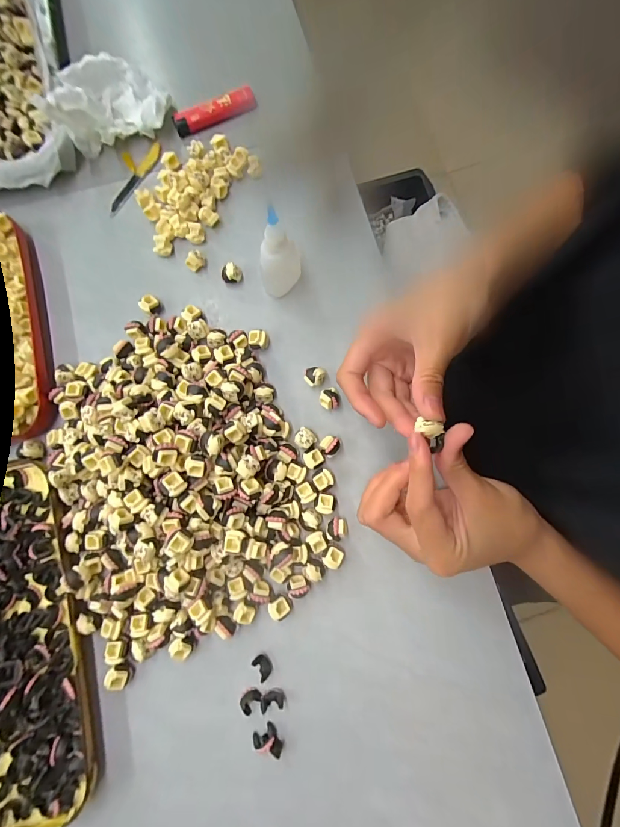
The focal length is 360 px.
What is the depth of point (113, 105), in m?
0.29
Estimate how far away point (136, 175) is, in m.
0.32
